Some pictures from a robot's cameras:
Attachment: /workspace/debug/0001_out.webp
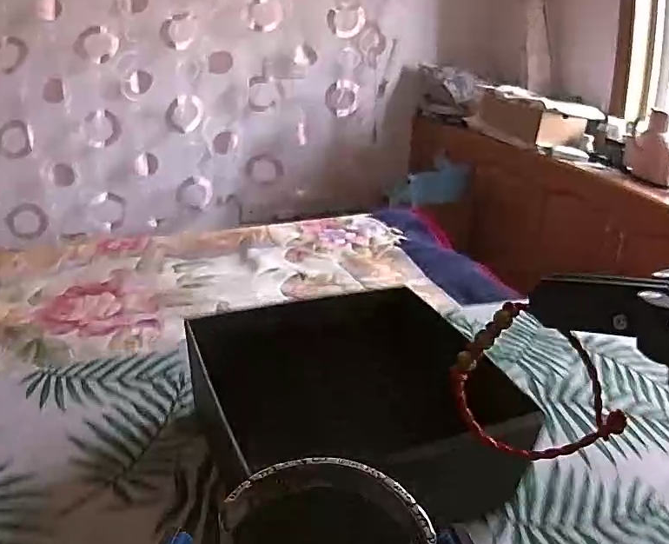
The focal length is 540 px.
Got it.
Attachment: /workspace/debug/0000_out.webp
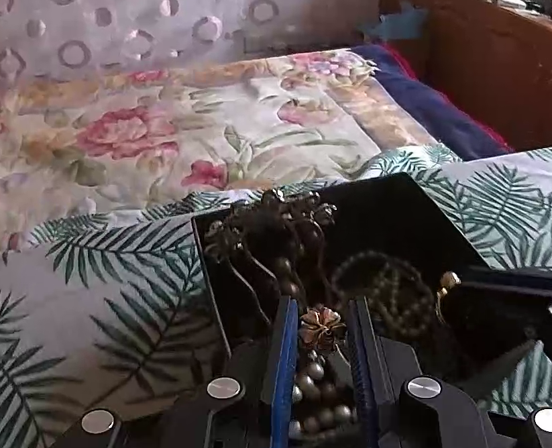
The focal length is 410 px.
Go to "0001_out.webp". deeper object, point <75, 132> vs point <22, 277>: Point <75, 132>.
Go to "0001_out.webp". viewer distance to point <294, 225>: 1.48 metres.
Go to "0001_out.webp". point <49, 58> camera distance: 1.62 metres.
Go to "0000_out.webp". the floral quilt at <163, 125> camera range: 0.98 metres.
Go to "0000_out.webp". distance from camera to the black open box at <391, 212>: 0.24 metres.
